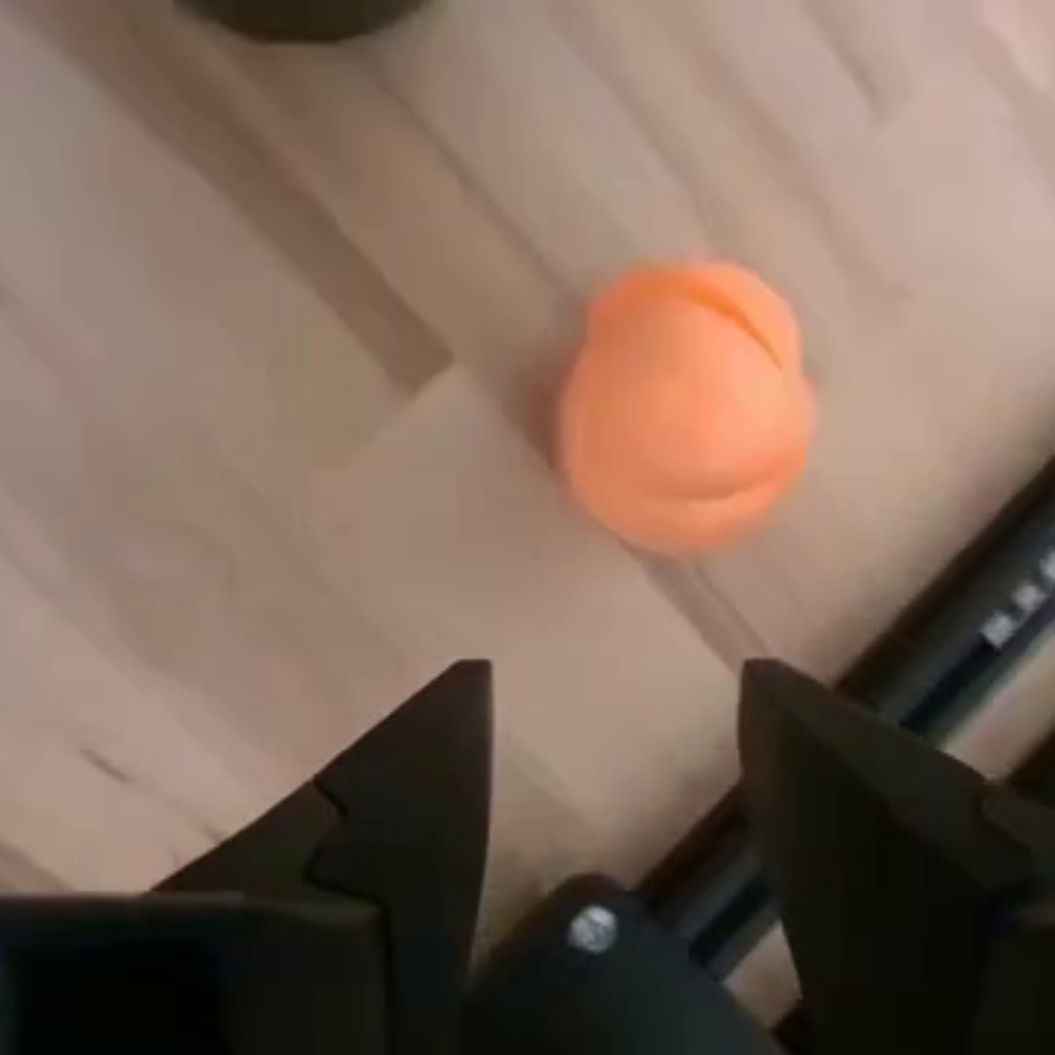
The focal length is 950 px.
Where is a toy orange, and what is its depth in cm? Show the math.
Location: (687, 405)
Opposite edges: (687, 265), (687, 552)
Apparent size = 552 - 265 = 287 px
Actual size ≈ 5.3 cm
Depth = focal length × actual size / apparent size = 950 × 5.3 / 287 = 17.5 cm
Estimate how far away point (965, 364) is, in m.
0.23
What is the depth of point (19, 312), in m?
0.17
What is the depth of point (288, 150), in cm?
18.5
